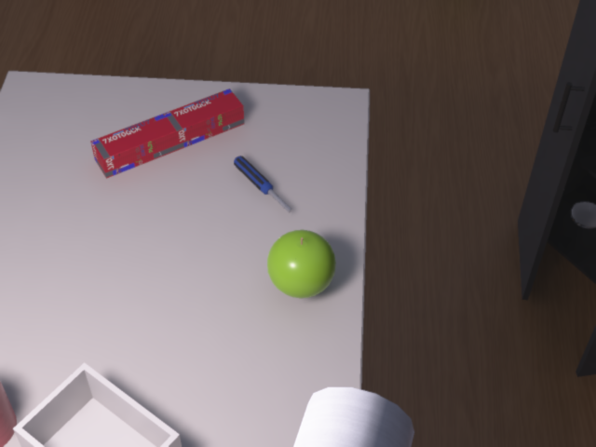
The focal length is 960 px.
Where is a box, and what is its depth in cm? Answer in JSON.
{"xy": [168, 132], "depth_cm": 129.0}
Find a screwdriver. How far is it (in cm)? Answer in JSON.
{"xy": [258, 180], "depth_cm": 126.4}
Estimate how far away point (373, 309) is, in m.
2.273
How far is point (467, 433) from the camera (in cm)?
206.5
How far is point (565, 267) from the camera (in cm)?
235.8
